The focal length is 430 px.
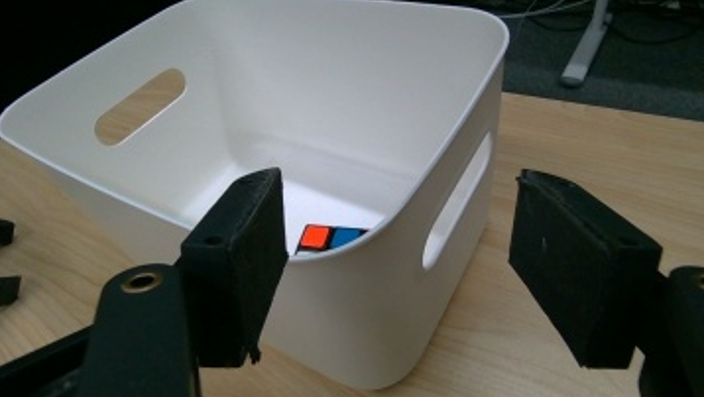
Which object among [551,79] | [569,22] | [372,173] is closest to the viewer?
[372,173]

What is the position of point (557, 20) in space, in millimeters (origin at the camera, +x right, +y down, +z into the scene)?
(823, -713, 1659)

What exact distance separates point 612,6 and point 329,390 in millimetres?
1960

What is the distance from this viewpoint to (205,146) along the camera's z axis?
38.2cm

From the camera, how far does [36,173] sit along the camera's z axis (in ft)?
1.565

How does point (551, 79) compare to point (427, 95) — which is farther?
point (551, 79)

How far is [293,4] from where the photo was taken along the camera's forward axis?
0.963 ft

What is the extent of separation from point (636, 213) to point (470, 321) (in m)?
0.144

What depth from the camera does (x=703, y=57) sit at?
4.423ft

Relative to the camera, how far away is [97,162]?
307mm

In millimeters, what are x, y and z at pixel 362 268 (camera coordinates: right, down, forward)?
(4, 24, 147)

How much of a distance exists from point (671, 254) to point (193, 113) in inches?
14.45

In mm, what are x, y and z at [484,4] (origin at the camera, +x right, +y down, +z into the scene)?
(579, -845, 1816)

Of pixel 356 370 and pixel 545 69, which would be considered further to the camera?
pixel 545 69

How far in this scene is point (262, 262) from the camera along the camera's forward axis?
0.086 meters

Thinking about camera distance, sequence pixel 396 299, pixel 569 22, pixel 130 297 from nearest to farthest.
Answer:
pixel 130 297, pixel 396 299, pixel 569 22

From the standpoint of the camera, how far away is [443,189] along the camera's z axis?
0.576 feet

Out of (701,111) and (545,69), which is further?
(545,69)

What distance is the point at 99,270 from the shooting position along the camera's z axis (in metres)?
0.360

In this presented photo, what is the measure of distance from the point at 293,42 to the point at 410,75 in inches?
3.78

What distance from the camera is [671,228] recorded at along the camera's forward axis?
279 millimetres

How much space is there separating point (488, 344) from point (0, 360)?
13.49 inches

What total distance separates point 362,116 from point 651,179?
0.221 meters
